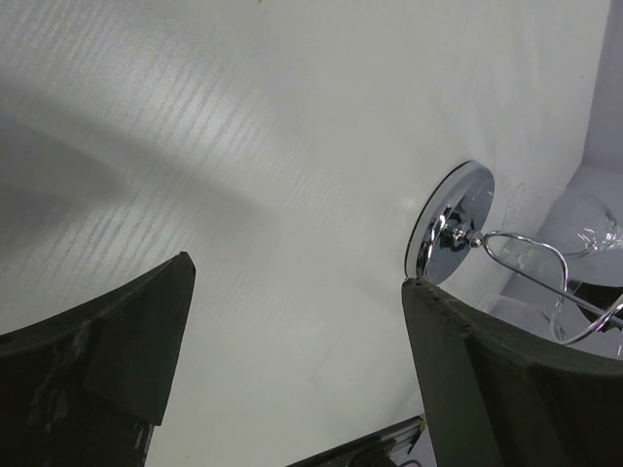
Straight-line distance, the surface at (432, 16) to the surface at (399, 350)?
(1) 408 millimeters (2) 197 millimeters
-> 1
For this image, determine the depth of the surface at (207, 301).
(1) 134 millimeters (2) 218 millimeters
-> 2
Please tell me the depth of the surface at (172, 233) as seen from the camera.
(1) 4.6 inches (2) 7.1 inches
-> 2
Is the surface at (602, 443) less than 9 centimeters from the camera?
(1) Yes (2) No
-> 1
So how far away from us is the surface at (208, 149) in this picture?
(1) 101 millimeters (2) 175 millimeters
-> 2
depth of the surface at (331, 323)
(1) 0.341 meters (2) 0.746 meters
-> 1
